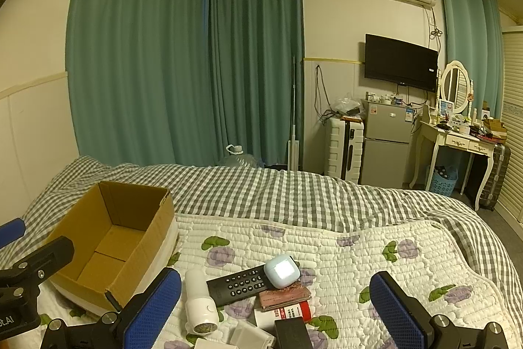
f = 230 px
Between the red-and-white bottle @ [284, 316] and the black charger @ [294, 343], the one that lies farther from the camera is the red-and-white bottle.
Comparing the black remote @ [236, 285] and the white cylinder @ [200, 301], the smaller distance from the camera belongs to the white cylinder.
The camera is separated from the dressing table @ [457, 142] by 137 cm.
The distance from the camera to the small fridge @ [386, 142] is 163 cm.
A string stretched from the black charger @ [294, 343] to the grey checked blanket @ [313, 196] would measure 32 cm.
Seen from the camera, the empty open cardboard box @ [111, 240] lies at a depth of 38 cm.
